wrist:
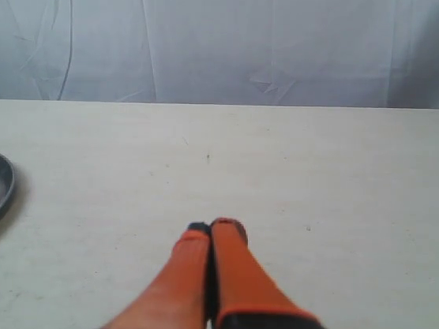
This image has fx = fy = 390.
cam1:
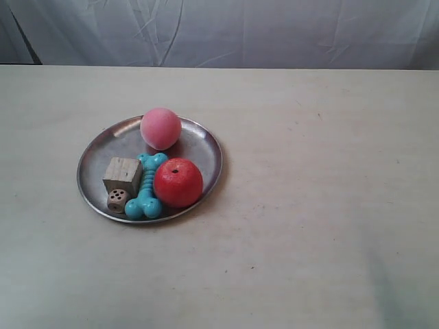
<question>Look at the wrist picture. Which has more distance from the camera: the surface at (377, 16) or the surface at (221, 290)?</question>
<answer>The surface at (377, 16).</answer>
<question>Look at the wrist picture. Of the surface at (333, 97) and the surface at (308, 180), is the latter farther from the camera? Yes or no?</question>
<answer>No.</answer>
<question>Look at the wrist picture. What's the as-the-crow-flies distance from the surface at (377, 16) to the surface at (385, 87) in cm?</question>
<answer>Approx. 13.4 cm.</answer>
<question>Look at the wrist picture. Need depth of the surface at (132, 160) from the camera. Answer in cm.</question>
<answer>Approx. 53.7 cm.</answer>
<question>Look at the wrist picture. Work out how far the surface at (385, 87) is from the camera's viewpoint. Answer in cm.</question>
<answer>Approx. 73.3 cm.</answer>
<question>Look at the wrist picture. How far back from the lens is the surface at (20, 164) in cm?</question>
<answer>Approx. 53.8 cm.</answer>
